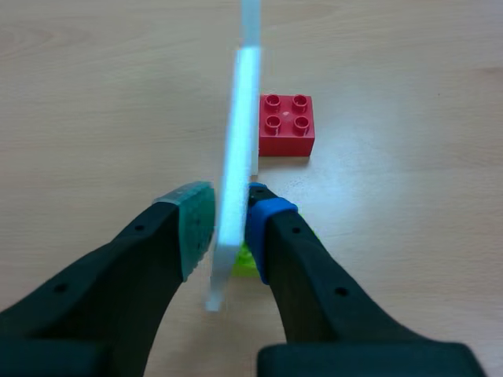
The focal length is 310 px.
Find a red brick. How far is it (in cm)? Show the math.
Location: (286, 126)
Edges: (286, 96), (286, 156)
Size in pixels = 156 - 96 = 60 px
True size ~ 3.7 cm
Depth = focal length * true size / size in pixels = 310 * 3.7 / 60 = 19.1 cm
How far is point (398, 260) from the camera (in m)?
0.165
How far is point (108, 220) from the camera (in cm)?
18.4
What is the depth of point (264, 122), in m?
0.180
